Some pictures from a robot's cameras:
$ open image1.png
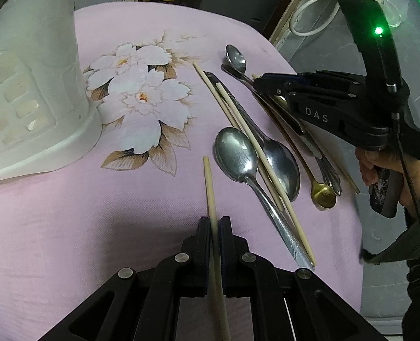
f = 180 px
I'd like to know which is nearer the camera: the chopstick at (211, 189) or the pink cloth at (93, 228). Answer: pink cloth
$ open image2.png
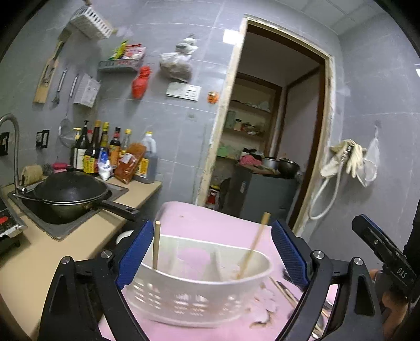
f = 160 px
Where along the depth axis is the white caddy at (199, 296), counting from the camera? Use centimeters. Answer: 13.7
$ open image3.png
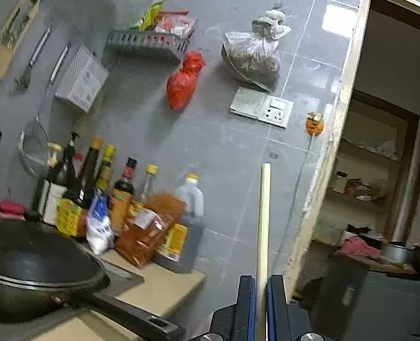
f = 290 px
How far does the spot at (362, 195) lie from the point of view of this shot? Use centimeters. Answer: 190.1
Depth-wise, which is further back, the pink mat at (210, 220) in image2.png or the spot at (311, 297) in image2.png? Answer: pink mat at (210, 220) in image2.png
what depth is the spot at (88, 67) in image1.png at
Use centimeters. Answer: 16.5
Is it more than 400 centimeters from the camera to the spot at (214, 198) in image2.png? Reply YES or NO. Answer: NO
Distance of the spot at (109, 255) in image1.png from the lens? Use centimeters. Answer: 10.1
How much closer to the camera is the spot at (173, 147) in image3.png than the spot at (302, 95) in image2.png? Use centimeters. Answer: 54.5
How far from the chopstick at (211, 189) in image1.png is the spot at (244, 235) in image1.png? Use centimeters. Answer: 4.4
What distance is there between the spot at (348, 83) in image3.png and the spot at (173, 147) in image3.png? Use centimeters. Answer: 56.7
